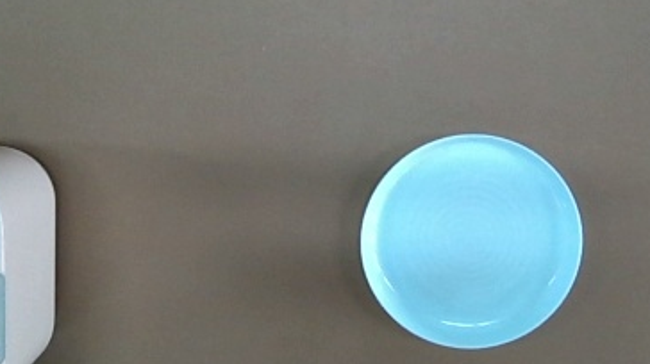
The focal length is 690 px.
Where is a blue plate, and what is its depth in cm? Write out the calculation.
Pixel: (470, 229)
Opposite edges: (361, 240), (581, 240)
Apparent size = 581 - 361 = 220 px
Actual size: about 18.2 cm
Distance from the camera = focal length * actual size / apparent size = 690 * 18.2 / 220 = 57.1 cm
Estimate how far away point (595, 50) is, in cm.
57.1
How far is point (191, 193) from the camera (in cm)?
59.6
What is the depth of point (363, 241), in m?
0.583
